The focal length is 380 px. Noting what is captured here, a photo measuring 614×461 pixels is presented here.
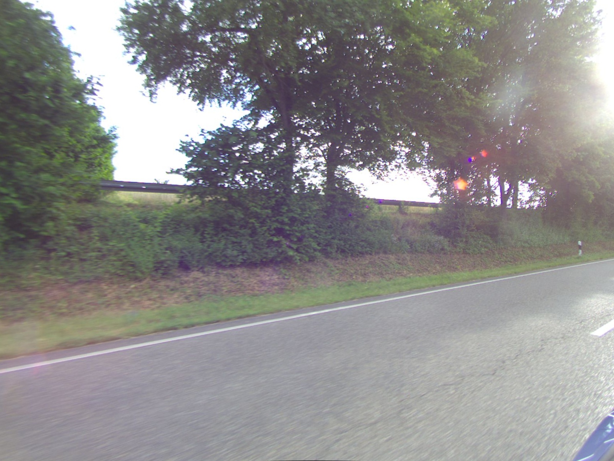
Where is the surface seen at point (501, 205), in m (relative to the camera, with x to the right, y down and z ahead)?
(12.25, -1.51, 23.74)

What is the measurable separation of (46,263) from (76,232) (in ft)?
4.22

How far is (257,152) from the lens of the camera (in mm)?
11675

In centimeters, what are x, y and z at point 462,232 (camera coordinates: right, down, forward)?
(808, 10, 1966)

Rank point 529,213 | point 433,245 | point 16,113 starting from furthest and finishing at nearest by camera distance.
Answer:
point 529,213
point 433,245
point 16,113

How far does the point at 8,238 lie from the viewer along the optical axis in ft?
26.4

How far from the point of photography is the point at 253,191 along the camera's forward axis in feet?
39.5

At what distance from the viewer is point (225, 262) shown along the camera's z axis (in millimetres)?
10641

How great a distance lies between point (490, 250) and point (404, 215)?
579 centimetres

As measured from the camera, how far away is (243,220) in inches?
460

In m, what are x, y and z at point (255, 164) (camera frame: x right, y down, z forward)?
(-1.52, -1.85, 11.18)

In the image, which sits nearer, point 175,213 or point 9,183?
point 9,183

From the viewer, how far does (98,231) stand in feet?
31.6

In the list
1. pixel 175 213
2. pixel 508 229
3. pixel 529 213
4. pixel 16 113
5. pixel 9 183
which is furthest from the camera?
pixel 529 213

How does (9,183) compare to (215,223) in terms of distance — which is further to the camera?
(215,223)

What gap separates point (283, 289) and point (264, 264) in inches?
55.5

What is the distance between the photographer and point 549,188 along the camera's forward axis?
29316 mm

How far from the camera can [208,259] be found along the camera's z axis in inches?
413

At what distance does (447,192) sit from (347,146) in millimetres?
8793

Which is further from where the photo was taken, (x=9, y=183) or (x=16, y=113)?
(x=9, y=183)

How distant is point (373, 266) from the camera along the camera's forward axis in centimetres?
1399

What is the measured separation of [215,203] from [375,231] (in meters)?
7.50

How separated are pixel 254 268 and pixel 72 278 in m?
4.49
